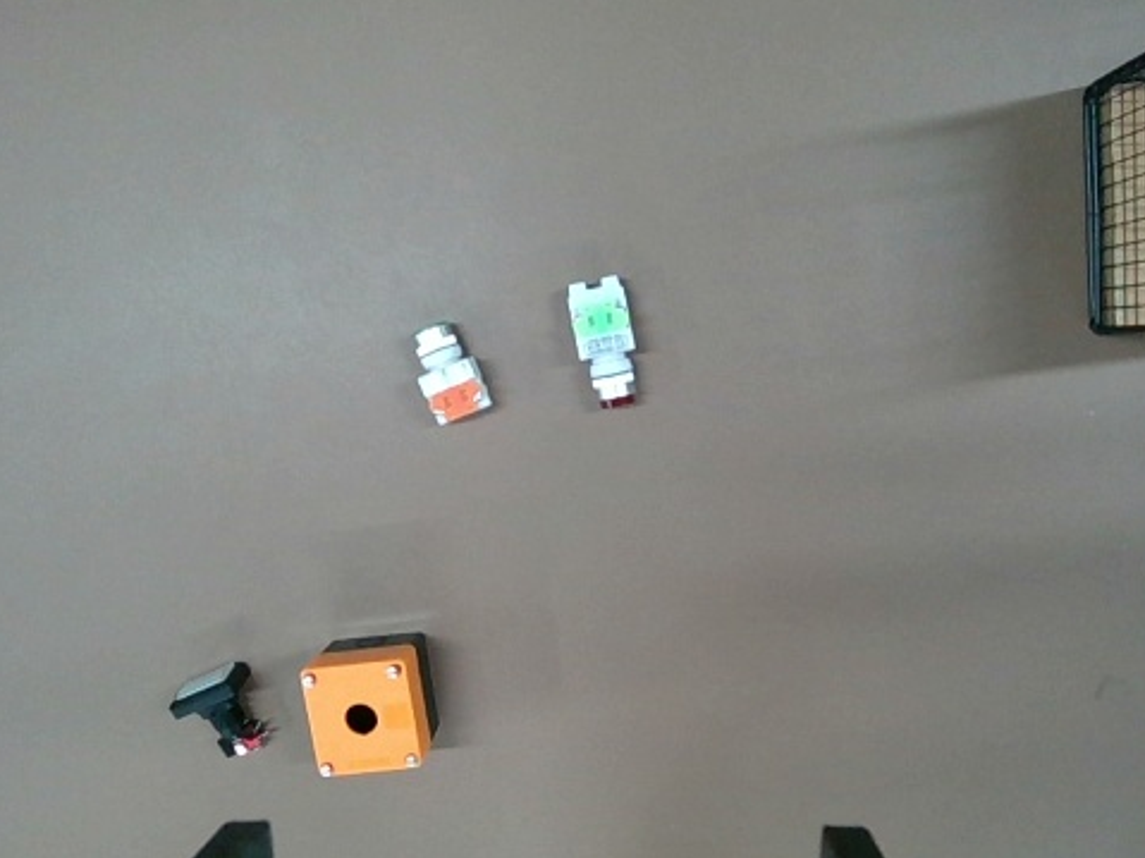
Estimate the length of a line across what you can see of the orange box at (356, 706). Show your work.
Real size ≈ 8.3 cm
Edges: (307, 712), (433, 698)
Size in the image = √((433 - 307)² + (712 - 698)²) = 127 px
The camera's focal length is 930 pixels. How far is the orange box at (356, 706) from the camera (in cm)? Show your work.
Depth = focal length × real size / size in the image = 930 × 8.3 / 127 = 60.8 cm
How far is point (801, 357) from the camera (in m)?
0.63
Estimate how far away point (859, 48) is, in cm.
59.1
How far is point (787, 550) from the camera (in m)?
0.66
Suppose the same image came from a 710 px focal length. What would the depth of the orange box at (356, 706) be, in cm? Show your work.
Depth = focal length × real size / size in the image = 710 × 8.3 / 127 = 46.4 cm
